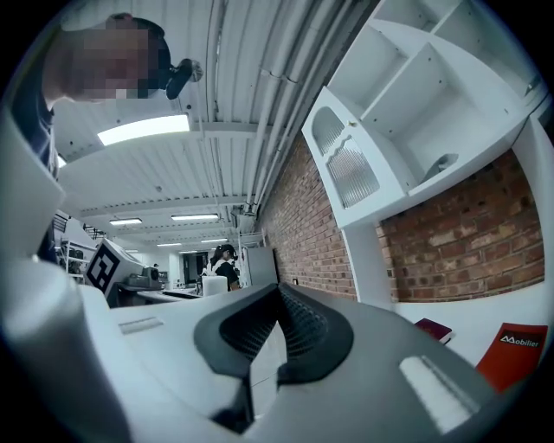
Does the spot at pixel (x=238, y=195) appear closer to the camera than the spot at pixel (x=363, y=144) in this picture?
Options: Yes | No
No
